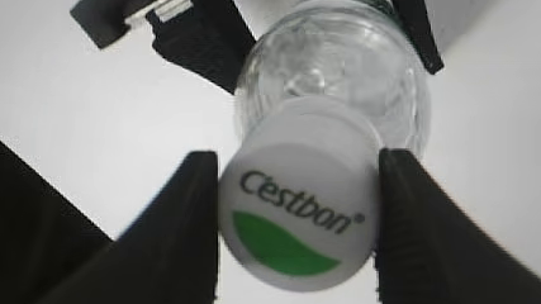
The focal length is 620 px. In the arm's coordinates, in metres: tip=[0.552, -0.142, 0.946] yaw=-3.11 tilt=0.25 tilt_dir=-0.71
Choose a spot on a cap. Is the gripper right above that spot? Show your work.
Cap: at (298, 213)
Where the gripper would land: (301, 201)
Error right in the picture ≈ 0.002 m
Error up in the picture ≈ 0.005 m
Picture right, in the arm's axes = (cos(yaw), sin(yaw)) = (cos(-3.11), sin(-3.11)) = (-1.000, -0.032)
Picture up, in the arm's axes = (-sin(yaw), cos(yaw)) = (0.032, -1.000)
Move = error right × picture right + error up × picture up = 0.002 × (-1.000, -0.032) + 0.005 × (0.032, -1.000) = (-0.002, -0.005) m
Target = tip + move = (0.552, -0.142) + (-0.002, -0.005) = (0.550, -0.147) m
Length of the move = √((-0.002)² + (-0.005)²) = 0.005 m
Lined up (within 0.02 m)? 0.005 < 0.02, so yes
